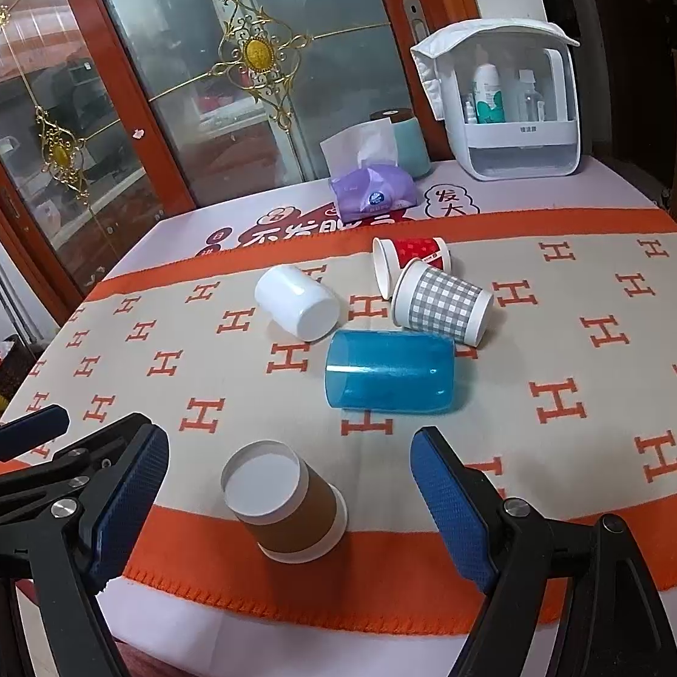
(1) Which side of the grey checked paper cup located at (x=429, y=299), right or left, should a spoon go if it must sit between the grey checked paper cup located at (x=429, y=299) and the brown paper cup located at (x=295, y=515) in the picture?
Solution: left
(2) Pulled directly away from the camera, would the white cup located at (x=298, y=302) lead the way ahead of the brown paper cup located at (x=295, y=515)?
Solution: yes
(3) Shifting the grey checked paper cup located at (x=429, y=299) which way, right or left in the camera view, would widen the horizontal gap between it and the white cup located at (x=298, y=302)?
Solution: right
